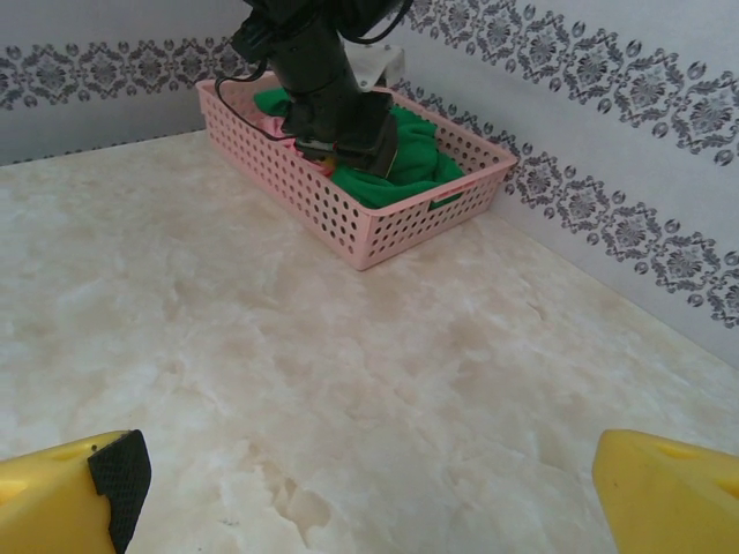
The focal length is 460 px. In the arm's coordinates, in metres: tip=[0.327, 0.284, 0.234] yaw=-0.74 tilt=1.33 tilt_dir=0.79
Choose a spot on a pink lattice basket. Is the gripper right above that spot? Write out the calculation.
Pink lattice basket: at (393, 225)
Where the gripper would land: below the image
Gap right in the image: about 0.049 m
Gap up in the image: about 0.332 m
Image right, in the arm's axes = (cos(yaw), sin(yaw)) = (cos(-0.74), sin(-0.74)) = (0.738, -0.674)
Image up, in the arm's axes = (-sin(yaw), cos(yaw)) = (0.674, 0.738)
Move = gap right * image right + gap up * image up = 0.049 * (0.738, -0.674) + 0.332 * (0.674, 0.738) = (0.260, 0.212) m
Target = tip + move = (0.327, 0.284) + (0.260, 0.212) = (0.587, 0.496) m
Distance to move = sqrt(0.260^2 + 0.212^2) = 0.335 m
Lined up (within 0.02 m)? 0.335 >= 0.02, so no
